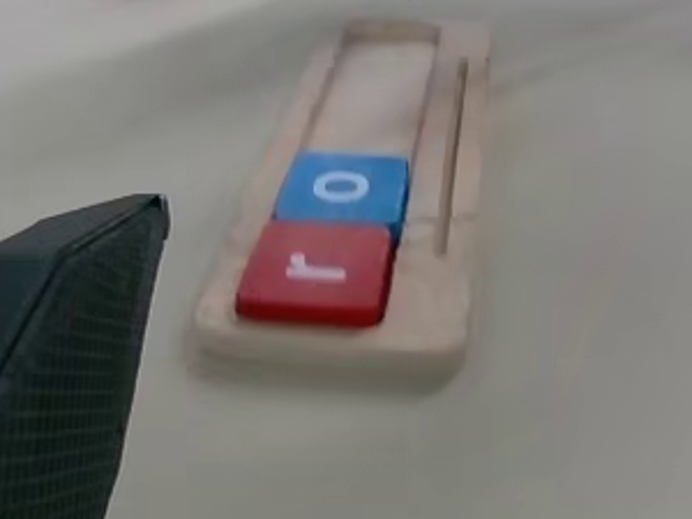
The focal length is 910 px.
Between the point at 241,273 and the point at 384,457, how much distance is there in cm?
5.3

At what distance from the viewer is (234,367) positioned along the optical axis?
0.196 m

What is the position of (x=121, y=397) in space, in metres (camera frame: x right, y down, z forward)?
(-0.022, 0.013, 0.091)

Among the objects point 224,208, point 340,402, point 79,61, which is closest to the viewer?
point 340,402

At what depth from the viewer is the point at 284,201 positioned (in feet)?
0.701

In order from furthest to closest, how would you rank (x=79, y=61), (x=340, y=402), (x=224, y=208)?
(x=79, y=61) > (x=224, y=208) > (x=340, y=402)

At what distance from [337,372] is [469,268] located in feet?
0.118

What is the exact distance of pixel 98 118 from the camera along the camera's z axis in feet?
0.921

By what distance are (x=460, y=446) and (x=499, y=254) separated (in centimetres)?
6.1

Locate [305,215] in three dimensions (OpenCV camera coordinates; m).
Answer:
(-0.009, -0.010, 0.208)

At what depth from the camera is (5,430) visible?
0.066 m

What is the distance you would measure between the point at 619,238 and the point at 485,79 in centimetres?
7.3

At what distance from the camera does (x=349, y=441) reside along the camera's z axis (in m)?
0.177

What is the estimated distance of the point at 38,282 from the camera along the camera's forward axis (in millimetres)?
74

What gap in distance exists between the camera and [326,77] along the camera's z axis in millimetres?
281

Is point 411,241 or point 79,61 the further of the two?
point 79,61

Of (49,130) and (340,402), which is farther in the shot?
(49,130)

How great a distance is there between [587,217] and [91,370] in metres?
0.172

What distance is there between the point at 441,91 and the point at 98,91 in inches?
4.48

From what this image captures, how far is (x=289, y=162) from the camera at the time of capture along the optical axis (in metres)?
0.238

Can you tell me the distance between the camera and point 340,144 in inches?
9.83

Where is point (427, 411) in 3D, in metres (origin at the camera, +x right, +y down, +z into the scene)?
(0.017, 0.030, 0.183)
